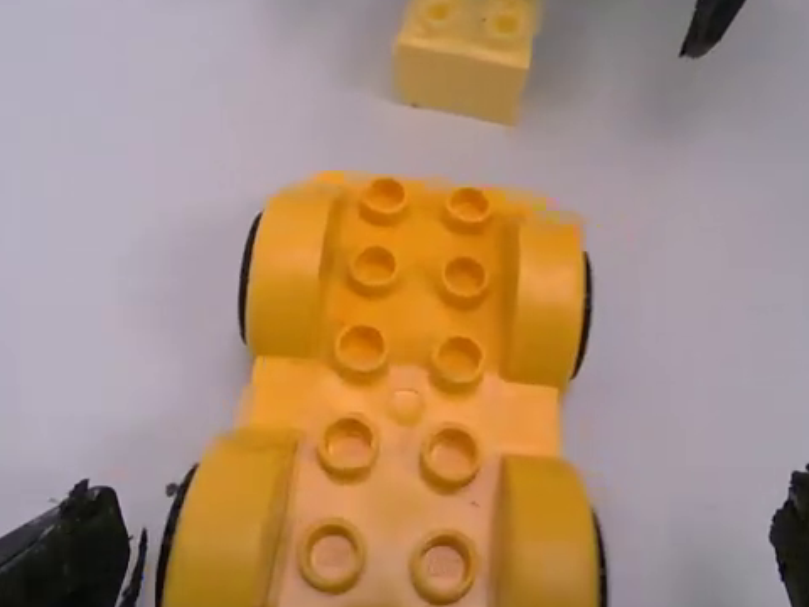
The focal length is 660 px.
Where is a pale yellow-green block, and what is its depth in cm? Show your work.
Location: (464, 42)
Edge pixels: (404, 24), (531, 49)
Apparent span = √((531 − 404)² + (49 − 24)²) = 129 px
Actual span ≈ 3.1 cm
Depth = focal length × actual span ÷ apparent span = 660 × 3.1 ÷ 129 = 15.9 cm
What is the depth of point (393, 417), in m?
0.105
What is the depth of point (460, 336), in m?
0.110
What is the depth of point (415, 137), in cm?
16.5
